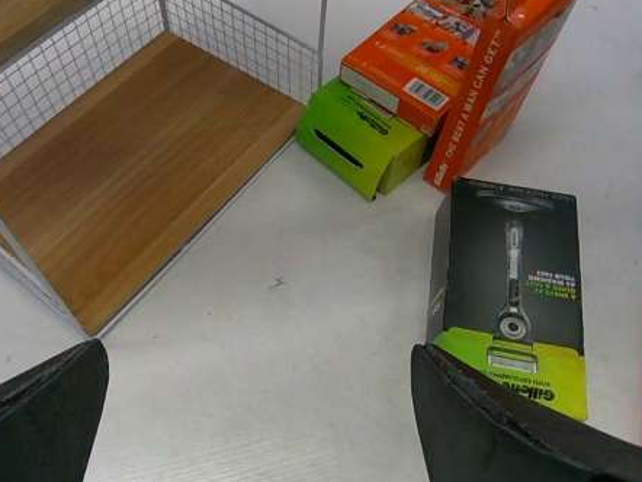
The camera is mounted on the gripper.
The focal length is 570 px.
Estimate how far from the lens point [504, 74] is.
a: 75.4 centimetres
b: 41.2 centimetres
b
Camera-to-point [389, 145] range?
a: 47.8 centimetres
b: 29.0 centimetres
a
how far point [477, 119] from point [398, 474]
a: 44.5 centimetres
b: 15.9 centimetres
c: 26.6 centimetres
c
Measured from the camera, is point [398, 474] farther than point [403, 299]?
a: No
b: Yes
a
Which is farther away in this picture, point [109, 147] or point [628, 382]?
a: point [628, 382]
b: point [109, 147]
b
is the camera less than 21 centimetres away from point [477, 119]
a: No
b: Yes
a
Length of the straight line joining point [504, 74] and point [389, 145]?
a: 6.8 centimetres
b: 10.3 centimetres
b
